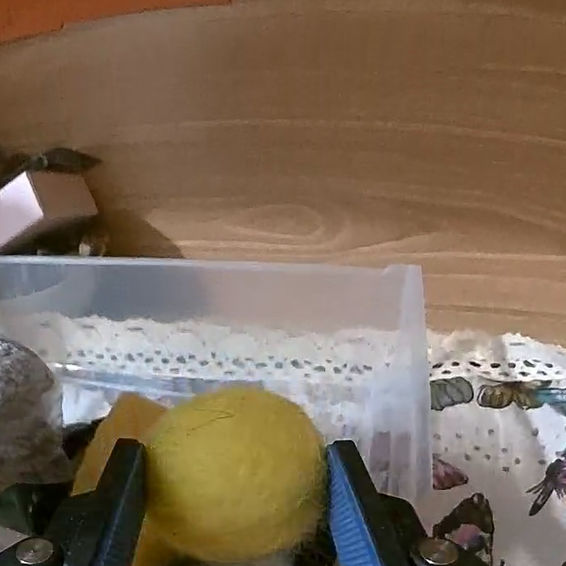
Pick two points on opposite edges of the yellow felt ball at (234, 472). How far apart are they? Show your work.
Physical size: about 4.1 cm
Edge pixels: (234, 386), (236, 561)
Size in pixels = sqrt((236 - 234)^2 + (561 - 386)^2) = 175 px
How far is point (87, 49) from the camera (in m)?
0.275
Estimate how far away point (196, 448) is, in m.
0.110
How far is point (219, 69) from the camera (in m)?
0.268
